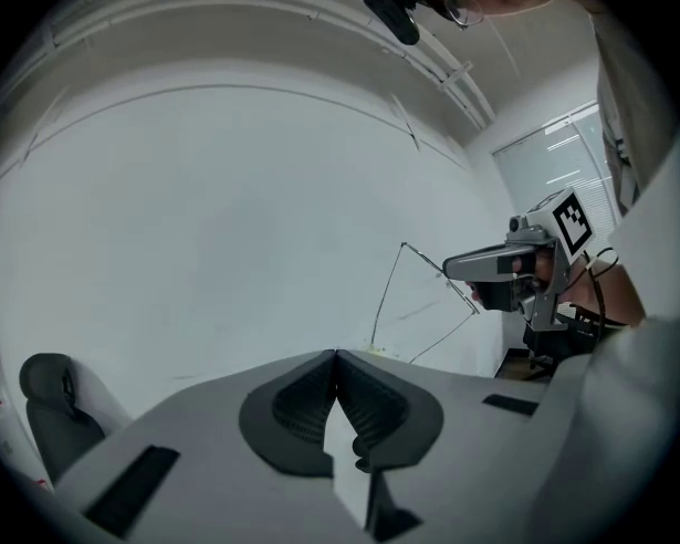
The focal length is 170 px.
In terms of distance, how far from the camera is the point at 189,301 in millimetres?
310

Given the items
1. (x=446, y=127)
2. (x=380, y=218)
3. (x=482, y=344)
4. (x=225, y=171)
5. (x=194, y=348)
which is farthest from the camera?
(x=446, y=127)

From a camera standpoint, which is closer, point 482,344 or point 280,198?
point 280,198

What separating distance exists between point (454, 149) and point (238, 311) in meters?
2.119

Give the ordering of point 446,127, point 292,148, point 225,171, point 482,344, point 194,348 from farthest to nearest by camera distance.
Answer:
point 446,127 > point 482,344 > point 292,148 > point 225,171 > point 194,348

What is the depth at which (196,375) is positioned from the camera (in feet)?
0.950

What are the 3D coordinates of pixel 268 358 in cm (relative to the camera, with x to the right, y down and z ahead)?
(-18.1, 22.2, 37.8)

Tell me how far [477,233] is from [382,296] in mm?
1071

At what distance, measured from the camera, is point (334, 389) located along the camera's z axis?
103mm

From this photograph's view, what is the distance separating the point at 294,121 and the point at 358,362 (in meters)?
0.762

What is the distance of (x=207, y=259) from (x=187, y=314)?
14.1 cm

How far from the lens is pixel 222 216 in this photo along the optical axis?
363 mm

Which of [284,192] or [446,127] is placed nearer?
[284,192]

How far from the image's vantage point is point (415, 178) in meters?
0.765

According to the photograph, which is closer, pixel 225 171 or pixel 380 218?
pixel 225 171

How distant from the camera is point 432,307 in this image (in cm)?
66.9

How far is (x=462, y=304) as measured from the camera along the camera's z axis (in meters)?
0.784

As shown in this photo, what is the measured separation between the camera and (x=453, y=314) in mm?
735

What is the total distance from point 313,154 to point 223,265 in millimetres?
470

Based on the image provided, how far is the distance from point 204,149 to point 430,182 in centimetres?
106.8

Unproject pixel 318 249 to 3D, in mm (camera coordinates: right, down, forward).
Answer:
(-61, -66, 478)

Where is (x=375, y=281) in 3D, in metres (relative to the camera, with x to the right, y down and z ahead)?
(0.119, 0.032, 0.553)

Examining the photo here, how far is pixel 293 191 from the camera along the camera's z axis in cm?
46.2
